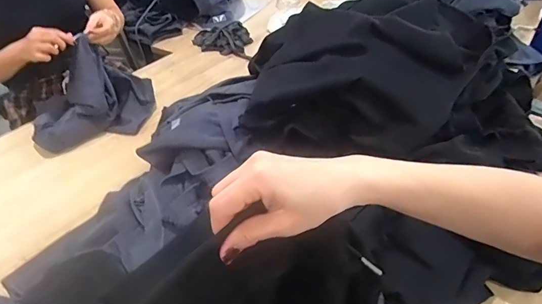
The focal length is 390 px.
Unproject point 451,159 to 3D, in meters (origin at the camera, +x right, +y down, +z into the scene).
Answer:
(0.269, 0.010, 0.583)

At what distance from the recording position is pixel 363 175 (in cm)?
31.4

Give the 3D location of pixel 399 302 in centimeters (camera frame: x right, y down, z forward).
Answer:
(18.6, 21.6, 56.5)

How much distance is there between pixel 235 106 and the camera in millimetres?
739

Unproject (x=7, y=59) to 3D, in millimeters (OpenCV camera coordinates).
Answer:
(-646, -227, 938)

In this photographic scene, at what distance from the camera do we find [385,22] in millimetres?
624

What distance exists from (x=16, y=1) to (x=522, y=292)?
1305 millimetres

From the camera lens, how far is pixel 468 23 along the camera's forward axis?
63.2 cm

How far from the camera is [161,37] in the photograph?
4.922 feet

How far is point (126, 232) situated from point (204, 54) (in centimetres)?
71.3

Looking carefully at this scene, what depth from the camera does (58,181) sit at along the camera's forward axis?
0.87 m

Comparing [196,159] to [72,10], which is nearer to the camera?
[196,159]

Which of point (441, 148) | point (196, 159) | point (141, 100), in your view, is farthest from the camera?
point (141, 100)

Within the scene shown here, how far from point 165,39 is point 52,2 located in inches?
18.64

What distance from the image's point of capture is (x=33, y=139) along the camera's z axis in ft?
3.12

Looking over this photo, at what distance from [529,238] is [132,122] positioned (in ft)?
2.90

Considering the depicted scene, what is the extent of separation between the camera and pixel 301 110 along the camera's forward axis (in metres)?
0.66

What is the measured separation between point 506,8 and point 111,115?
3.955 feet

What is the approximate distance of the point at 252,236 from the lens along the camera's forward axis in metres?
0.30

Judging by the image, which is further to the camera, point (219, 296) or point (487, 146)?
point (487, 146)

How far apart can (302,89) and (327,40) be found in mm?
102

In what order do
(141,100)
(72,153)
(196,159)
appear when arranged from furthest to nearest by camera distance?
(141,100)
(72,153)
(196,159)

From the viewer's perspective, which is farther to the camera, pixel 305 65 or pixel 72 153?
pixel 72 153
